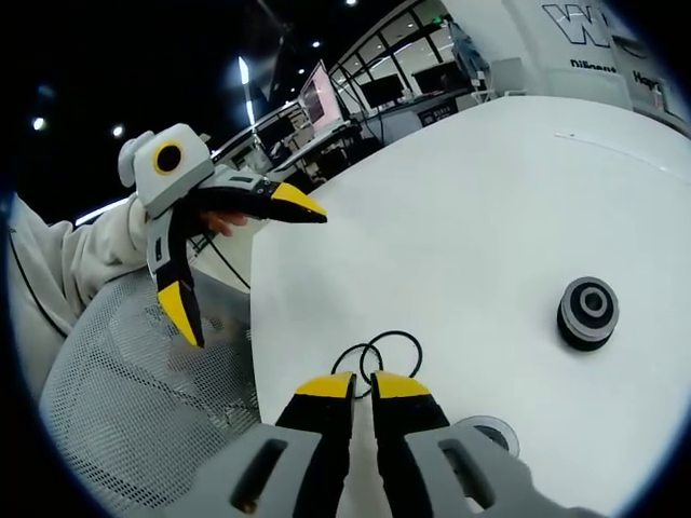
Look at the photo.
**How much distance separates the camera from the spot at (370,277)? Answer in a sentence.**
The depth of the spot at (370,277) is 21 centimeters.

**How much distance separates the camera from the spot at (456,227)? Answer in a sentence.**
The depth of the spot at (456,227) is 21 centimeters.

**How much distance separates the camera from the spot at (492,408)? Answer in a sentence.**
The depth of the spot at (492,408) is 9 centimeters.

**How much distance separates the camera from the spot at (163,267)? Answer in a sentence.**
The depth of the spot at (163,267) is 12 centimeters.

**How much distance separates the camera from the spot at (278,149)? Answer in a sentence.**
The depth of the spot at (278,149) is 322 centimeters.

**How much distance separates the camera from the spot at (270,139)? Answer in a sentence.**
The depth of the spot at (270,139) is 305 centimeters.

